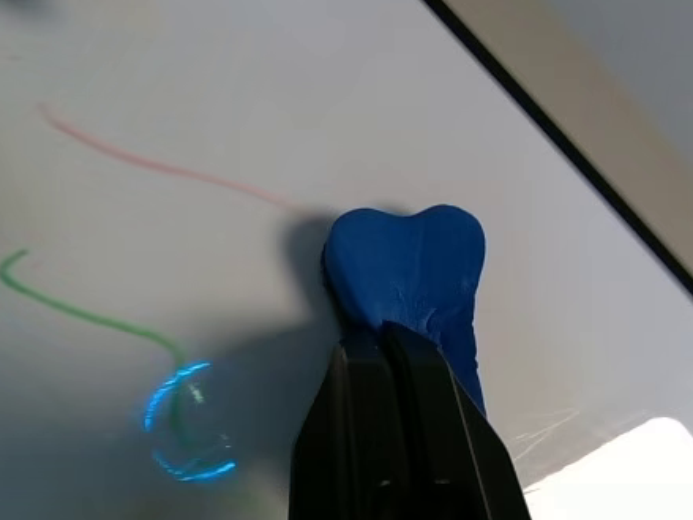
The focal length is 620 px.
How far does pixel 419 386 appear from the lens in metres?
0.102

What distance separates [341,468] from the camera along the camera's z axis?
0.086 meters

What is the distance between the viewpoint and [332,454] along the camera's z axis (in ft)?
0.296

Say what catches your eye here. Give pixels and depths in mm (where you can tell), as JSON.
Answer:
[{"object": "eraser", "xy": [409, 280], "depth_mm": 150}, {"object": "green squiggle", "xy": [84, 313]}]

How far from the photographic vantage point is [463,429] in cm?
9.3

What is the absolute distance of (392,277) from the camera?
149mm

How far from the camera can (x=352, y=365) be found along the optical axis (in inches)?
4.22
